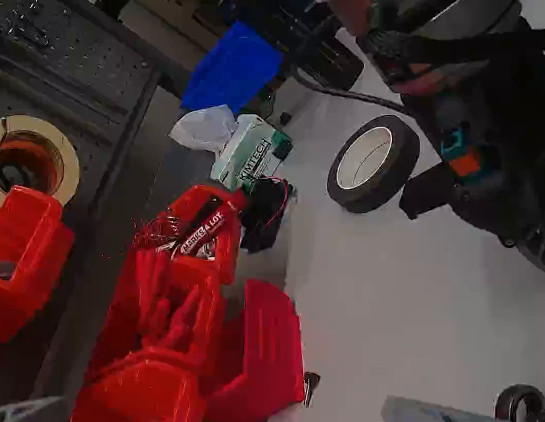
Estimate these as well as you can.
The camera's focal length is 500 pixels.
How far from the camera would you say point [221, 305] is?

About 19.2 inches

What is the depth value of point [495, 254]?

About 15.2 inches

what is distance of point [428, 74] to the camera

About 9.1 inches

